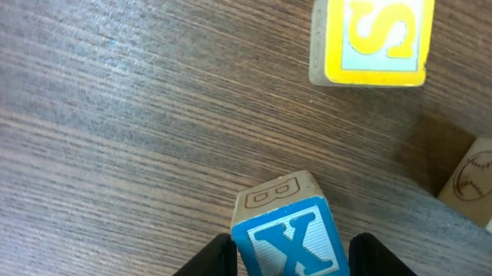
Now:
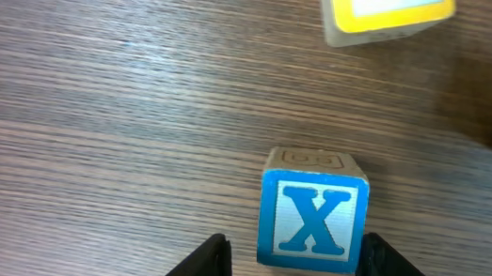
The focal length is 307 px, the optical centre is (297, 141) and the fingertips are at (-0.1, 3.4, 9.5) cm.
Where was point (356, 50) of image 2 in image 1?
[333, 91]
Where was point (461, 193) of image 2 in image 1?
[404, 233]
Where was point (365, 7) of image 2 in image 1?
[352, 63]
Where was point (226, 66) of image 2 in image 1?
[209, 82]
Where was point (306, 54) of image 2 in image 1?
[288, 86]
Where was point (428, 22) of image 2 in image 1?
[402, 86]
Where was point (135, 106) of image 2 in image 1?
[108, 105]
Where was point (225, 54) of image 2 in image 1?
[210, 72]
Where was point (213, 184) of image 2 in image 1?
[175, 194]
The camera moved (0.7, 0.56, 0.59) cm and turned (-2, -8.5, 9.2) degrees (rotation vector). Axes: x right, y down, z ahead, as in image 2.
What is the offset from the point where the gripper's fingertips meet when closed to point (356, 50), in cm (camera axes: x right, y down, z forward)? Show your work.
In image 1: (333, 91)
Lens distortion: small
Without the rotation = (333, 91) rotated by (2, 8.5, -9.2) degrees = (371, 69)
Parallax in y = 69 - 50 = 19 px
Pixels from centre = 69 - 141 = -72 px
Depth = (focal length * move down - pixels from centre * move ahead) / parallax = (307 * 0.56 - (-72) * 0.59) / 19 = (171.92 - (-42.48)) / 19 = 214.4 / 19 = 11.3 cm
Right of the camera = (x - centre x) * depth / focal length = (356 - 297) * 11.3 / 307 = 2.2 cm
Down from the camera = (y - centre y) * depth / focal length = (50 - 141) * 11.3 / 307 = -3.3 cm
From the fingertips = (right, down, depth) - fingertips = (2.2, -3.3, 11.3) - (-0.1, 3.4, 9.5) = (2.3, -6.7, 1.8) cm
Is that point where the fingertips would close? no
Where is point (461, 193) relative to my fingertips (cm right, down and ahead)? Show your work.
In image 1: (404, 233)
Lens distortion: small
Without the rotation = (404, 233) rotated by (2, 8.5, -9.2) degrees = (471, 204)
Parallax in y = 204 - 193 = 11 px
Pixels from centre = 204 - 141 = 63 px
Depth = (focal length * move down - pixels from centre * move ahead) / parallax = (307 * 0.56 - 63 * 0.59) / 11 = (171.92 - 37.17) / 11 = 134.75 / 11 = 12.2 cm
Right of the camera = (x - centre x) * depth / focal length = (461 - 297) * 12.2 / 307 = 6.5 cm
Down from the camera = (y - centre y) * depth / focal length = (193 - 141) * 12.2 / 307 = 2.1 cm
From the fingertips = (right, down, depth) - fingertips = (6.5, 2.1, 12.2) - (-0.1, 3.4, 9.5) = (6.6, -1.3, 2.7) cm
Is that point where the fingertips would close? no
